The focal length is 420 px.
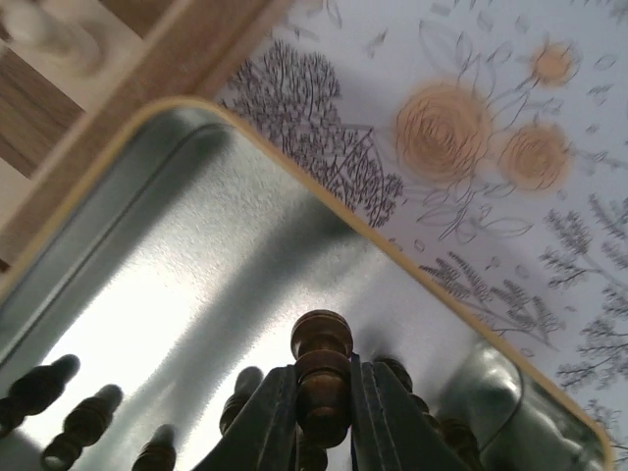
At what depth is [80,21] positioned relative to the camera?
13.6 centimetres

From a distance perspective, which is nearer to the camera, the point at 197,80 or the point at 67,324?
the point at 197,80

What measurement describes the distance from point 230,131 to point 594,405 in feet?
0.662

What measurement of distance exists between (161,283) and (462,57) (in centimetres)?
15.1

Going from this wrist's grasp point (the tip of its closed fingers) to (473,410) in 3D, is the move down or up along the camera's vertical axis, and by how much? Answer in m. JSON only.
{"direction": "down", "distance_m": 0.042}

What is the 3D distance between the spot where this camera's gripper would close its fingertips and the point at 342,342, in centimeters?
2.1

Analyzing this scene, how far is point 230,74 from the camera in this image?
6.35 inches

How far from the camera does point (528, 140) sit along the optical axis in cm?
17.3

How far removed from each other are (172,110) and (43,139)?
5.6 centimetres

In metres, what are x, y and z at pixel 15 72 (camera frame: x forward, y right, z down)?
(0.136, -0.096, -0.052)

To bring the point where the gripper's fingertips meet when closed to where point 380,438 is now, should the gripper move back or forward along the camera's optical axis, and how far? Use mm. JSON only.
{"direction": "back", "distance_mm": 33}

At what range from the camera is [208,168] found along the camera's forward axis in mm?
164

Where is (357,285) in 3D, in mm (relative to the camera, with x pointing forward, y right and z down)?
(173, 18, 20)

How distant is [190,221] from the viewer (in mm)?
166

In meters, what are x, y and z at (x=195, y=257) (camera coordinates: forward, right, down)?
(0.168, -0.047, 0.009)

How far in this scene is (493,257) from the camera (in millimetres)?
178

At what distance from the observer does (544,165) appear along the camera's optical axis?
0.574 feet

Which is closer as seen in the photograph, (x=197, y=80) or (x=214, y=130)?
(x=197, y=80)

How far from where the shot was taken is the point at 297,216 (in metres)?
0.168

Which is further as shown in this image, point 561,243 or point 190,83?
point 561,243

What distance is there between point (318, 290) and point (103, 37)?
0.383 ft

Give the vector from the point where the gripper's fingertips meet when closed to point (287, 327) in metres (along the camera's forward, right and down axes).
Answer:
(0.078, -0.015, 0.003)

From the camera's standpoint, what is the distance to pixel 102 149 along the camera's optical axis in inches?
5.54

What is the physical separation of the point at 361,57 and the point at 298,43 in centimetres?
2.5

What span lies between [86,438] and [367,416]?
0.139 meters
